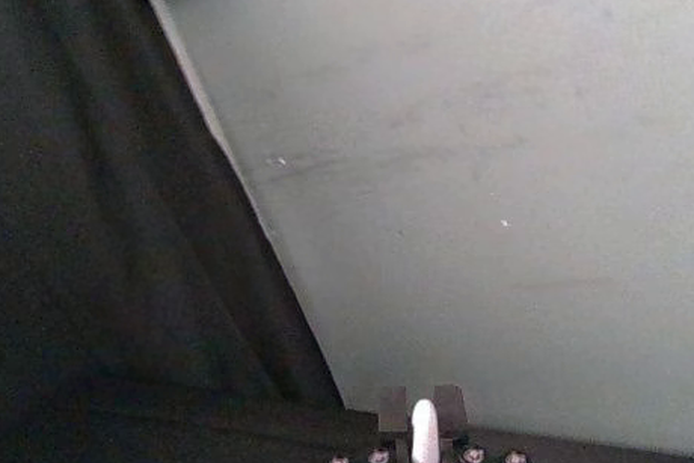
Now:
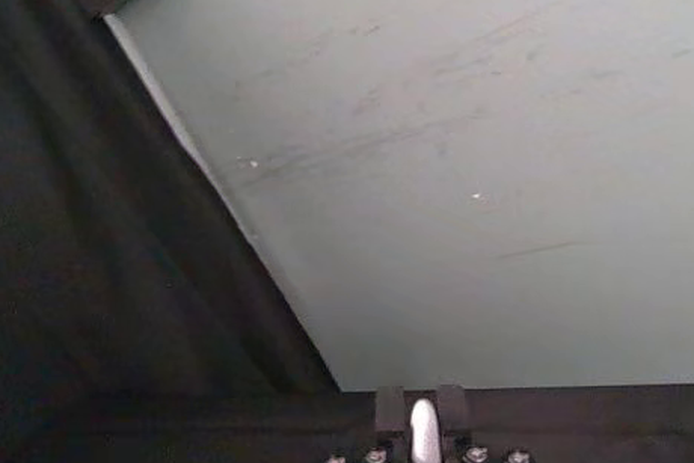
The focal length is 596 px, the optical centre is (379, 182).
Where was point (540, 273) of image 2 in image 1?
[558, 308]
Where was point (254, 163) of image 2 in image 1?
[282, 161]
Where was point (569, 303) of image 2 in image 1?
[583, 342]
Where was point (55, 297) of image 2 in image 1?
[69, 271]
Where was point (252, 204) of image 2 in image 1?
[274, 200]
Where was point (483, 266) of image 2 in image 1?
[500, 293]
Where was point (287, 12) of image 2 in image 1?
[336, 17]
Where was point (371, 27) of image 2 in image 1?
[420, 43]
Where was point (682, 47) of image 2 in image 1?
out of view
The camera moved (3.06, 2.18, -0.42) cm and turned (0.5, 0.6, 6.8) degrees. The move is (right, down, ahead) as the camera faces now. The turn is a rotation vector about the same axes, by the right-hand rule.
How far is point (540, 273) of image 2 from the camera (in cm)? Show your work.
In image 1: (558, 308)
Lens distortion: small
Without the rotation = (558, 308) rotated by (-0.5, -0.6, -6.8) degrees = (565, 291)
Shift in x = 565 - 540 = 25 px
Pixels from centre = 565 - 379 = 186 px
Depth = (focal length * move right - pixels from centre * move ahead) / shift = (596 * 3.06 - 186 * (-0.42)) / 25 = (1823.76 - (-78.12)) / 25 = 1901.88 / 25 = 76.1 cm
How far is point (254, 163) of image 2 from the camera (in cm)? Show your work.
In image 1: (282, 161)
Lens distortion: small
Without the rotation = (282, 161) rotated by (-0.5, -0.6, -6.8) degrees = (274, 178)
Shift in x = 274 - 254 = 20 px
Pixels from centre = 274 - 379 = -105 px
Depth = (focal length * move right - pixels from centre * move ahead) / shift = (596 * 3.06 - (-105) * (-0.42)) / 20 = (1823.76 - 44.1) / 20 = 1779.66 / 20 = 89.0 cm
